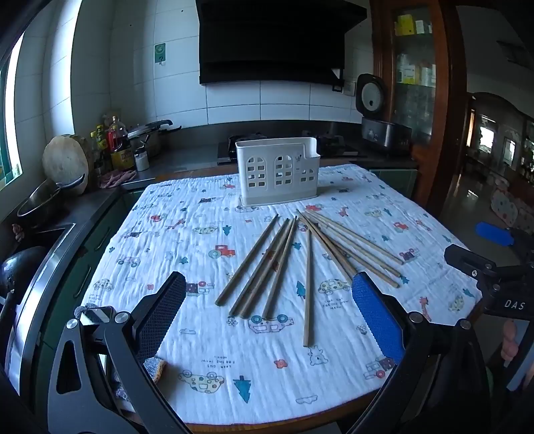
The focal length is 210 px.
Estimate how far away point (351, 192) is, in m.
0.546
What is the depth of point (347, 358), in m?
0.183
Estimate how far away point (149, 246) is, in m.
0.357
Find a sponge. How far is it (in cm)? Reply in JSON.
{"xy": [155, 367], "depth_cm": 16.0}
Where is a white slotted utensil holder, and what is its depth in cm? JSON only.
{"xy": [279, 170], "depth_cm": 45.3}
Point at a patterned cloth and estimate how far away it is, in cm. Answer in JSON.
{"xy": [187, 240], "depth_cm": 37.2}
